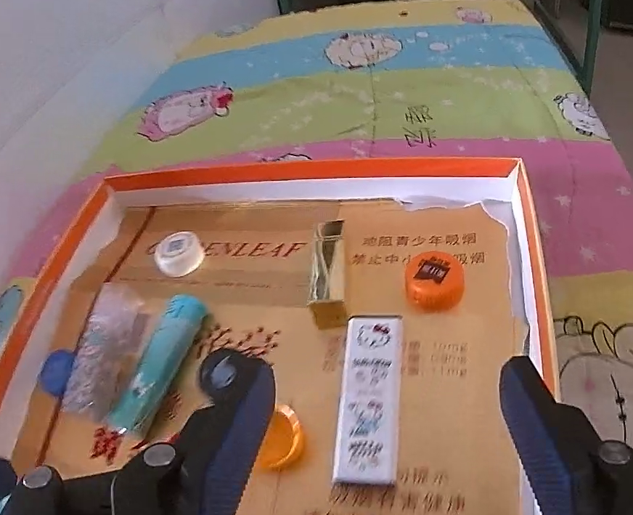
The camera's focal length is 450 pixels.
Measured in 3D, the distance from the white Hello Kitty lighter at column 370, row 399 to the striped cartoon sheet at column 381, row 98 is 10.9 inches.
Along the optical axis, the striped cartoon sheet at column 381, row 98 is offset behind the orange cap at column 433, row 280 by 6.2 inches.
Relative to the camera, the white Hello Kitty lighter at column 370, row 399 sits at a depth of 7.1 inches.
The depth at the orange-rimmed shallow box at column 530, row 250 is 7.9 inches.
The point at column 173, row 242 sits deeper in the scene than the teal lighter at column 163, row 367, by 2.4 inches.
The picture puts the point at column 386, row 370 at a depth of 7.3 inches.
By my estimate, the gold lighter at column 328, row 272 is 8.8 inches from the camera.
